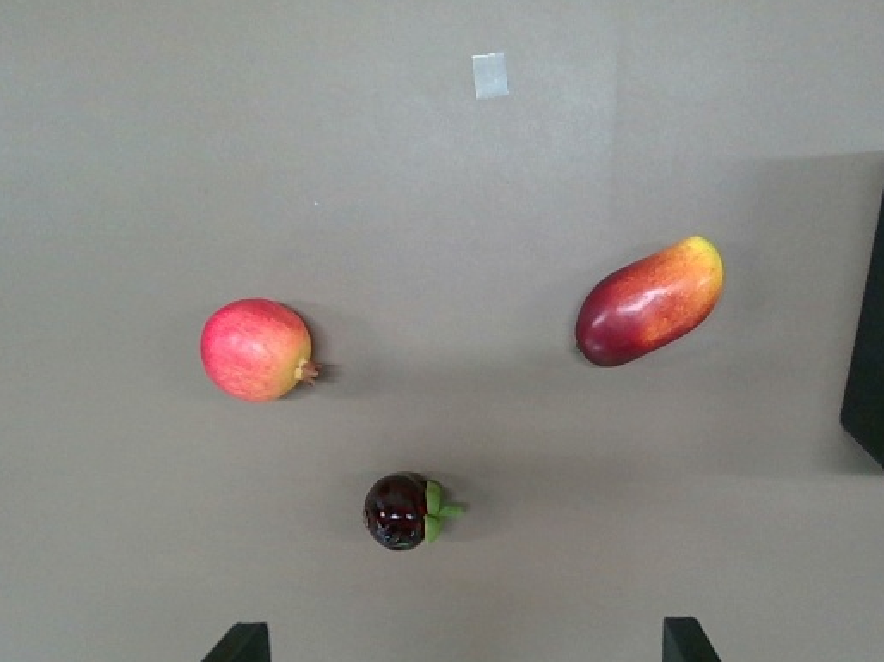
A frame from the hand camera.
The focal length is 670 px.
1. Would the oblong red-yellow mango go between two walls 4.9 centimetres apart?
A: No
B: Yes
A: No
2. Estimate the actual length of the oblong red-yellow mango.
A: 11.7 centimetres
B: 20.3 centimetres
A: 11.7 centimetres
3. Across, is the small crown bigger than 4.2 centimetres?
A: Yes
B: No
A: Yes
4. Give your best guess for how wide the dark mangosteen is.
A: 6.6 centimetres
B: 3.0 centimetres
A: 6.6 centimetres
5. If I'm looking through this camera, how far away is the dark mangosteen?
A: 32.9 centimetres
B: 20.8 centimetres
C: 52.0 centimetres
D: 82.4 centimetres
C: 52.0 centimetres
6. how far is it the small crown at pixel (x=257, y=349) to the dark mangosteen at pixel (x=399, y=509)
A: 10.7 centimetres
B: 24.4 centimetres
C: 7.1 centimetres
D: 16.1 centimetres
D: 16.1 centimetres
